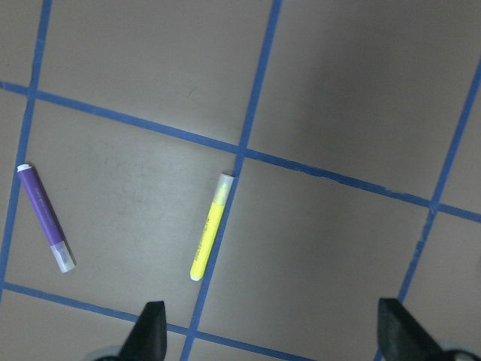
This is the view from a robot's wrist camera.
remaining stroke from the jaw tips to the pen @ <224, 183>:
24.6 centimeters
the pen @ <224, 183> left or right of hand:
left
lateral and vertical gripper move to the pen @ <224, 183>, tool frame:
3.5 centimeters to the left and 2.8 centimeters up
